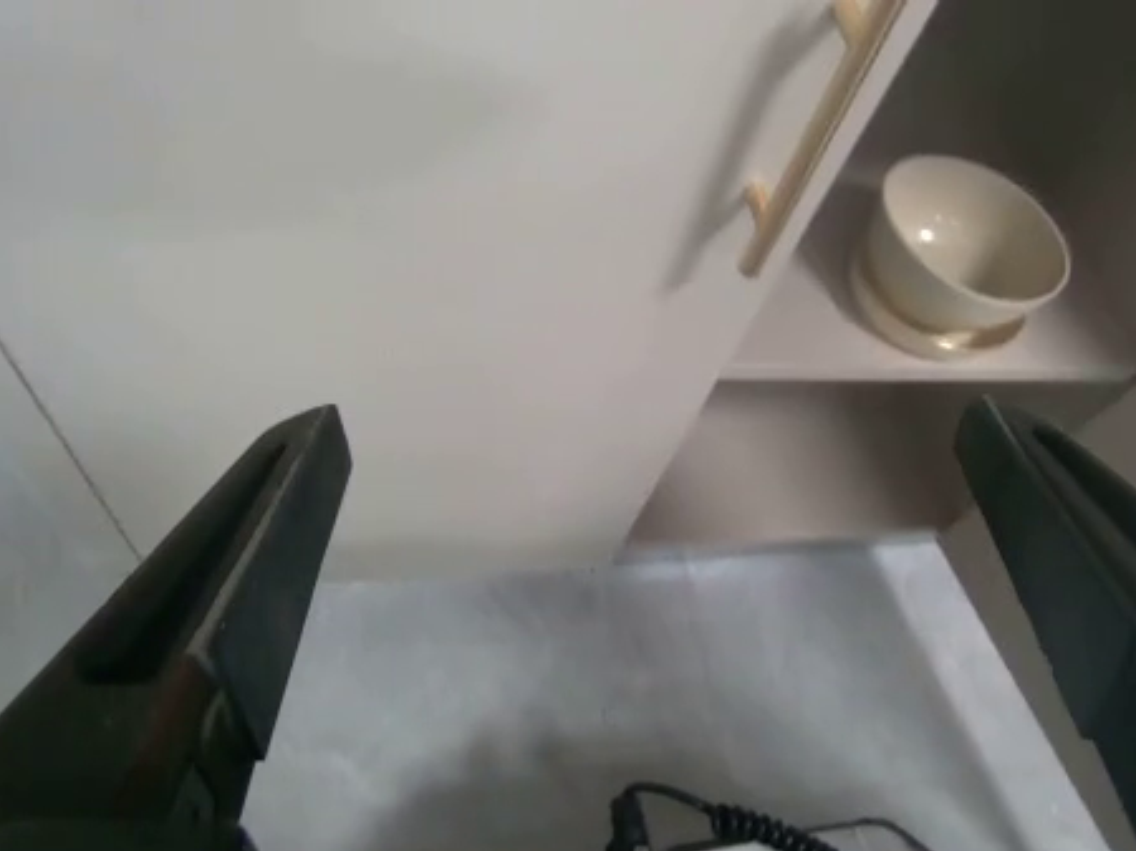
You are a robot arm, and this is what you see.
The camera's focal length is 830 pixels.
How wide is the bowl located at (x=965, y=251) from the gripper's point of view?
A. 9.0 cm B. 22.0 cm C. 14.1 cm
C
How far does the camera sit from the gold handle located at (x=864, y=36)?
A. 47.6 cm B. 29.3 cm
B
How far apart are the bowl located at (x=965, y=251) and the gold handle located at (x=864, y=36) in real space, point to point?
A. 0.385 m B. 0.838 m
A
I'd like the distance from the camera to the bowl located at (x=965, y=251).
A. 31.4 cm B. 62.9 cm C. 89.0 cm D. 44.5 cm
B
